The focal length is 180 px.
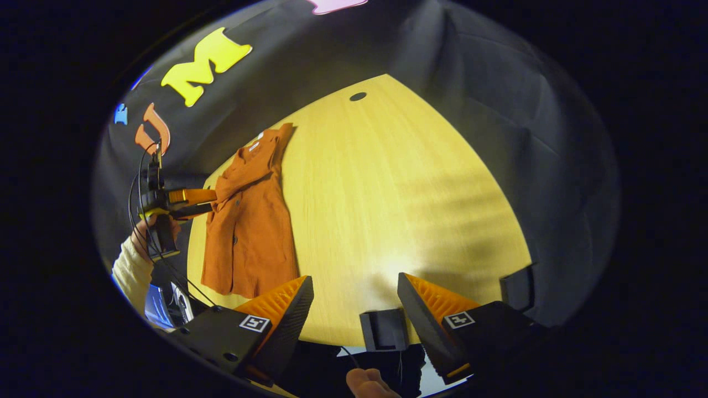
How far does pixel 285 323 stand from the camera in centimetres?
7.1

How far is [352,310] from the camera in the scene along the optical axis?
206mm

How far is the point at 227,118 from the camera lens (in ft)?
1.545

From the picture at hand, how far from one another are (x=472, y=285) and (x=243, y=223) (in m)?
0.480

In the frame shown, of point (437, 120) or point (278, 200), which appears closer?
point (437, 120)

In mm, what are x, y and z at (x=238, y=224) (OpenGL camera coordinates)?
(-300, -61, -385)

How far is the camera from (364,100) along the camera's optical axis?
430mm

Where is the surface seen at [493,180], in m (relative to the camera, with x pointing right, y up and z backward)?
(0.201, 0.038, -0.199)

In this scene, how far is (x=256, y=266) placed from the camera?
0.977ft

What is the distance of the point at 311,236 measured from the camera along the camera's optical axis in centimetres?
29.0

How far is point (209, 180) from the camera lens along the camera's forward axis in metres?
0.752

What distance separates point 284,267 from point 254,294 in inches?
4.14

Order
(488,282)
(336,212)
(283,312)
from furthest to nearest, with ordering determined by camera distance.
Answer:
1. (336,212)
2. (488,282)
3. (283,312)

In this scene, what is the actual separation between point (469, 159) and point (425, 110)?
0.180m

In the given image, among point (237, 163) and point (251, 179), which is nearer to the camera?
point (251, 179)

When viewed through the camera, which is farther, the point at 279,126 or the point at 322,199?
the point at 279,126

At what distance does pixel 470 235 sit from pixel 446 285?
77mm

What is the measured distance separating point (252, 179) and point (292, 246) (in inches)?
10.01

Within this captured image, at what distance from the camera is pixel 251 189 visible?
0.428m

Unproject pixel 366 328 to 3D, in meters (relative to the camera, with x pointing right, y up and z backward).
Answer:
(0.014, -0.172, -0.166)

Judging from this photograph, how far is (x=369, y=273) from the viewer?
223 mm

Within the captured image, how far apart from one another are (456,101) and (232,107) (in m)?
0.901

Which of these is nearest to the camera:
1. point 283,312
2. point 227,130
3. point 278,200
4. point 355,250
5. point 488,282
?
point 283,312
